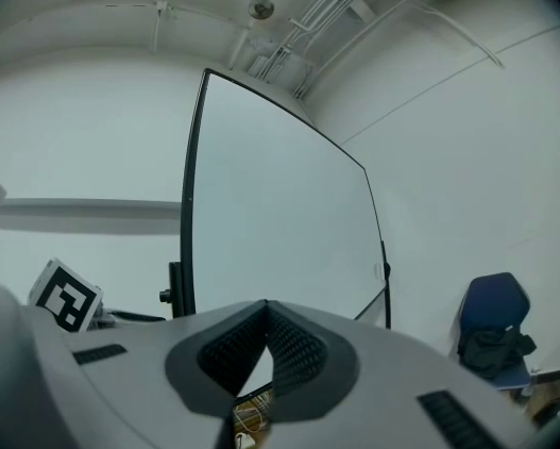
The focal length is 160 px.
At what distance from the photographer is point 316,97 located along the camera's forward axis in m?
1.671

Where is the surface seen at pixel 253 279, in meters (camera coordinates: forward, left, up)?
(0.328, 0.055, -0.117)

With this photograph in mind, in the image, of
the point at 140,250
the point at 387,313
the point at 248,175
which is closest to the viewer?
the point at 248,175

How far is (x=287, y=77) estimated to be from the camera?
4.905ft

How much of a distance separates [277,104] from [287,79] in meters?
1.596

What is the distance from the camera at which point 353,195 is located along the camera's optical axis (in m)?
0.854

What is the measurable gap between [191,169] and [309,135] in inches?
22.51

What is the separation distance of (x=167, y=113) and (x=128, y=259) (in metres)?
0.942

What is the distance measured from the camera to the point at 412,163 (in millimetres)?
975

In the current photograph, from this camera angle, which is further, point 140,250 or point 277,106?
point 140,250

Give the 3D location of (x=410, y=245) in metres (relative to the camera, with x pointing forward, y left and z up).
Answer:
(1.009, -0.964, -0.157)

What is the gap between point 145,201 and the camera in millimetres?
664

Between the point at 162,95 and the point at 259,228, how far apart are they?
1262mm

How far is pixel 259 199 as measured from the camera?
385 mm

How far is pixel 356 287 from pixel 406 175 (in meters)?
0.968

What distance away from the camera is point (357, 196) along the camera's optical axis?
909mm

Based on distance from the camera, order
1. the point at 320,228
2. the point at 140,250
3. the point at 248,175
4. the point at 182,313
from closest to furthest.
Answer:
the point at 182,313 < the point at 248,175 < the point at 320,228 < the point at 140,250

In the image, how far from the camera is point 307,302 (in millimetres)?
427

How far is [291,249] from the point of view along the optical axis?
0.425 metres

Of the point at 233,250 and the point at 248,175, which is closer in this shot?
the point at 233,250

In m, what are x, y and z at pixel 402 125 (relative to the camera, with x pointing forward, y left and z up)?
(0.992, -0.993, 0.783)

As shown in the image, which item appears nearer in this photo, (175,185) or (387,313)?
(175,185)

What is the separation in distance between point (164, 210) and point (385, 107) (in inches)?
74.25
